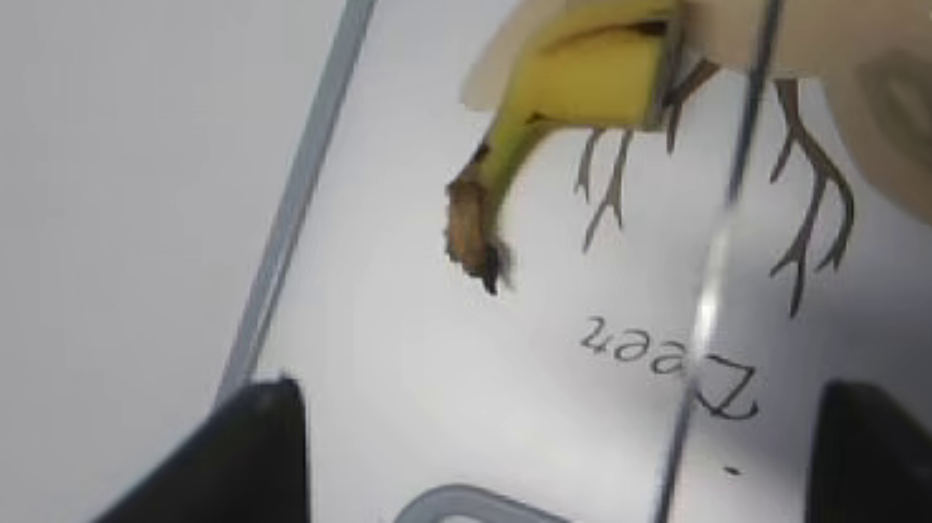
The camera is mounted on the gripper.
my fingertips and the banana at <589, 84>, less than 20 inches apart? yes
